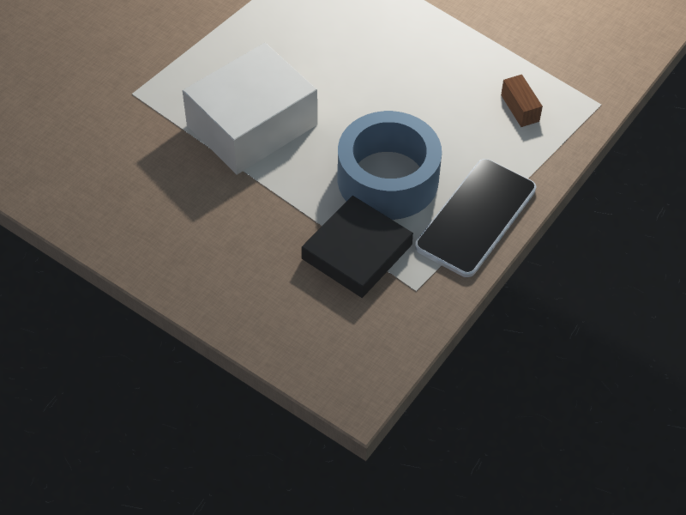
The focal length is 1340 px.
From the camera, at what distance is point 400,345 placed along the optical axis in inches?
51.01

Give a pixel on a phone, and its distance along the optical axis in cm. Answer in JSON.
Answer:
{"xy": [475, 217], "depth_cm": 137.5}

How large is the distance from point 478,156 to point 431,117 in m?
0.07

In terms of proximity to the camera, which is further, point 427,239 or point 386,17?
point 386,17

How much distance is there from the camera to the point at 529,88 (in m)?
1.46

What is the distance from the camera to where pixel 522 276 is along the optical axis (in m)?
2.44

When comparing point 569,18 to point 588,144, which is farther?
point 569,18

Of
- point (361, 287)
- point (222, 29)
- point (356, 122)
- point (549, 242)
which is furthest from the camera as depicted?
point (549, 242)

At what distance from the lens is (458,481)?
86.64 inches

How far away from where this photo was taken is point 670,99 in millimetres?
2697

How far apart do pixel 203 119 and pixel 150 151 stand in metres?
0.07

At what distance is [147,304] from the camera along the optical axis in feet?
4.33

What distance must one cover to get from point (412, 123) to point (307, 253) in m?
0.18

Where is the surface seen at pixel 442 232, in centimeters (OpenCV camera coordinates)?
(10.1, -2.6, 136.4)

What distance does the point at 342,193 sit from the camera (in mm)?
1395

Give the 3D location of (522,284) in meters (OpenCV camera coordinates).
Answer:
(0.326, 0.049, 2.430)

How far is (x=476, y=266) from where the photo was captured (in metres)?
1.34

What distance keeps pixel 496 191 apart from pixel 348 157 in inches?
6.29
